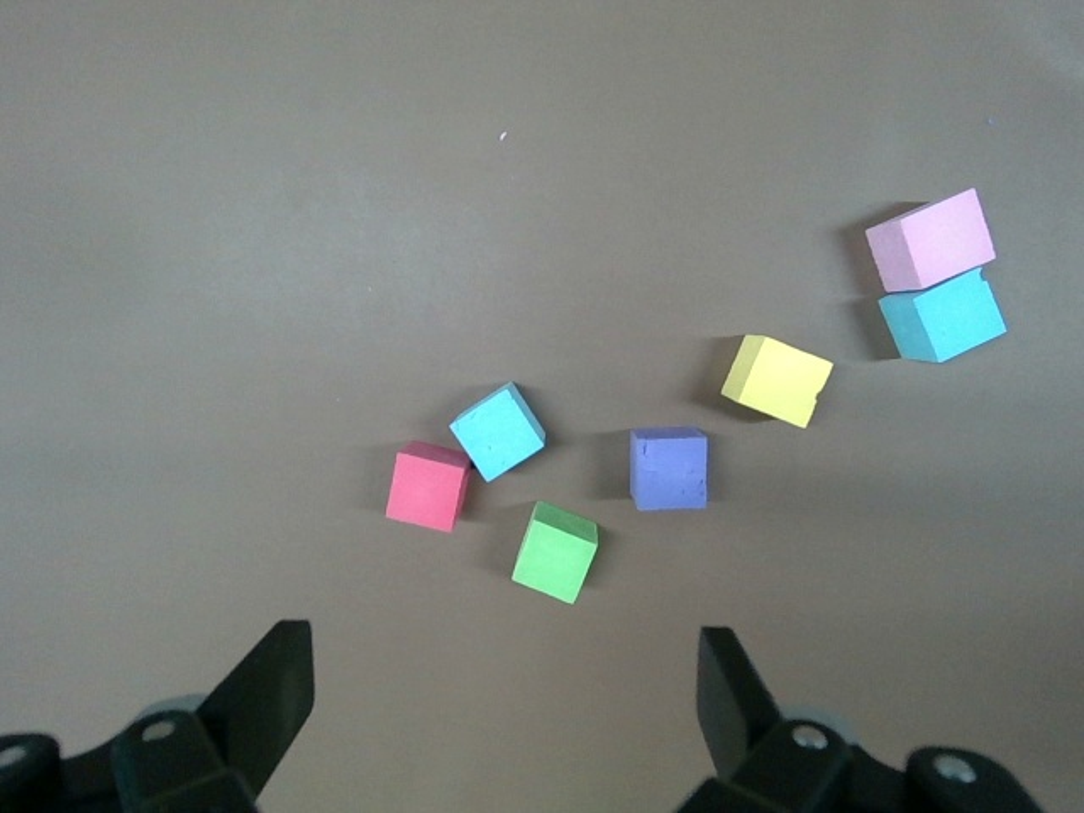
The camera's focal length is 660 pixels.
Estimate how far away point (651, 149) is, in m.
0.578
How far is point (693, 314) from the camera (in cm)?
59.8
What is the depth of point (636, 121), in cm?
57.5
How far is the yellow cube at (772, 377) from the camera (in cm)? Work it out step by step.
Actual size ≈ 7.2 cm
Endpoints: (735, 362), (817, 395)
Apparent size = √((817 − 735)² + (395 − 362)²) = 88 px
Distance = focal length × actual size / apparent size = 660 × 7.2 / 88 = 54.0 cm
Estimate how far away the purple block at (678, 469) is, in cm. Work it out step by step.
Actual size ≈ 6.4 cm
Endpoints: (630, 469), (707, 469)
Apparent size = 707 − 630 = 77 px
Distance = focal length × actual size / apparent size = 660 × 6.4 / 77 = 54.9 cm
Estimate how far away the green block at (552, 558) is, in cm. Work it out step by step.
Actual size ≈ 7.6 cm
Endpoints: (540, 590), (571, 513)
Apparent size = √((571 − 540)² + (590 − 513)²) = 83 px
Distance = focal length × actual size / apparent size = 660 × 7.6 / 83 = 60.4 cm
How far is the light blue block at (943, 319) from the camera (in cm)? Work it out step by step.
Actual size ≈ 5.9 cm
Endpoints: (933, 287), (955, 355)
Apparent size = √((955 − 933)² + (355 − 287)²) = 71 px
Distance = focal length × actual size / apparent size = 660 × 5.9 / 71 = 54.8 cm
